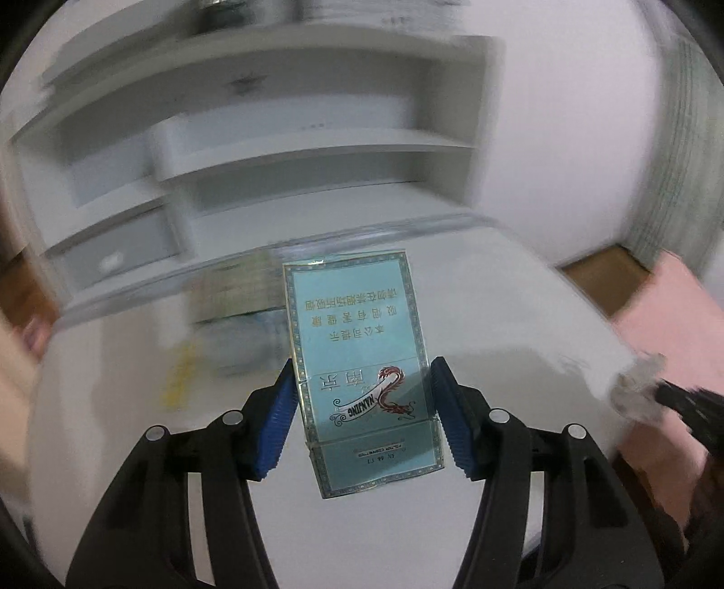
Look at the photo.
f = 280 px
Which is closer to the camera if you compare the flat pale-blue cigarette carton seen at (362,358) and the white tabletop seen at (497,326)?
The flat pale-blue cigarette carton, I think.

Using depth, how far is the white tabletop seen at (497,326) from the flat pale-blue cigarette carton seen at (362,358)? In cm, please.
Around 21.9 cm, point to point.

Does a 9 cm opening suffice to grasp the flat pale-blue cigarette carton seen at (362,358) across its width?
yep

